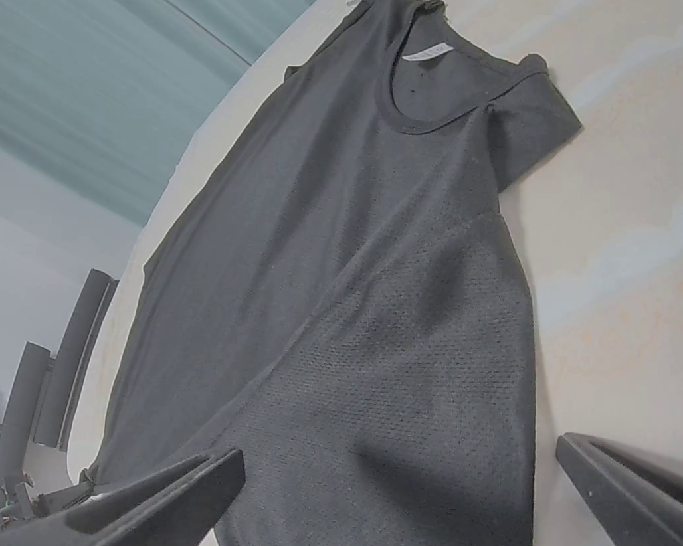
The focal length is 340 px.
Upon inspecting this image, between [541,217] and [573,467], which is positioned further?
[541,217]

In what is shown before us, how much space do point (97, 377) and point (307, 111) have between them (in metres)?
0.720

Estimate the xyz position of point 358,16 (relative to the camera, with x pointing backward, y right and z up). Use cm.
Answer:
(-33.6, 1.1, 28.8)

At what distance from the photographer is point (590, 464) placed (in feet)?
0.188

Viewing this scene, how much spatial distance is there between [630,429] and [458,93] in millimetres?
171

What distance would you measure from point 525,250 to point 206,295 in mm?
268

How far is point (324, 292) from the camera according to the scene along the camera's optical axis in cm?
16.6

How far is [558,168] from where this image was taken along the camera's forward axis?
0.105m

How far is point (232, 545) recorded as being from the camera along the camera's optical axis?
0.133 meters

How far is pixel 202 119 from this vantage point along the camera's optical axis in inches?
69.94

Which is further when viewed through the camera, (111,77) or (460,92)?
(111,77)

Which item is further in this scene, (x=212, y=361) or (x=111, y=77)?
(x=111, y=77)

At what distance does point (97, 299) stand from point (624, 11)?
270.4 centimetres

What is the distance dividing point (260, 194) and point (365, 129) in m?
0.127

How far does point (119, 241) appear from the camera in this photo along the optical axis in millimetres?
2456

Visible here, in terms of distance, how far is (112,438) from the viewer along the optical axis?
0.366 m

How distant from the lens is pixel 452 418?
94mm

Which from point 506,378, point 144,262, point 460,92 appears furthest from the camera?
point 144,262

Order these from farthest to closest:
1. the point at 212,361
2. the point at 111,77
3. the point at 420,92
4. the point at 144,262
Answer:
the point at 111,77, the point at 144,262, the point at 212,361, the point at 420,92

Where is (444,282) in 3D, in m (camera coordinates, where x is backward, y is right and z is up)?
(-0.116, 0.036, -0.003)

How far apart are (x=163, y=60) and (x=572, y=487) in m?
2.053

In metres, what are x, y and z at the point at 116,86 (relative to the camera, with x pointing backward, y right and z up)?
(-1.586, -1.248, 1.000)

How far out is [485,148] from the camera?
0.128 metres
